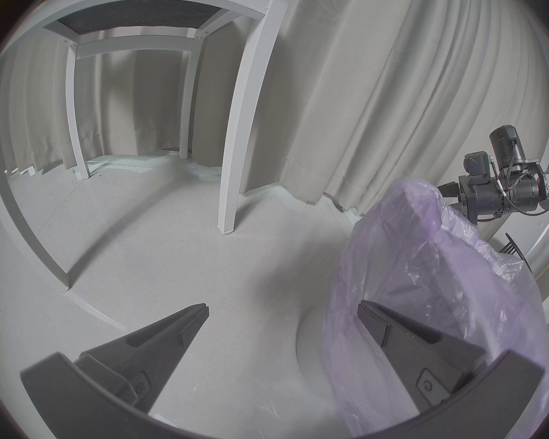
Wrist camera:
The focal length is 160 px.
(1) Find the real distance, not the image one, between pixel 220,152 and pixel 184,118.
Solution: 0.168 m
(2) Which is further into the scene, pixel 316,139 or pixel 220,152?
Solution: Pixel 220,152
(3) Compute the depth of pixel 178,265 in camera coordinates.
Solution: 0.255 m
(4) What's the distance to pixel 184,118 from the camera position?
Solution: 0.425 m
(5) Could you estimate how far pixel 268,152 is from the camera?
Solution: 0.396 m
(6) Now find how far pixel 316,139 is from pixel 268,152.
Solution: 0.132 m
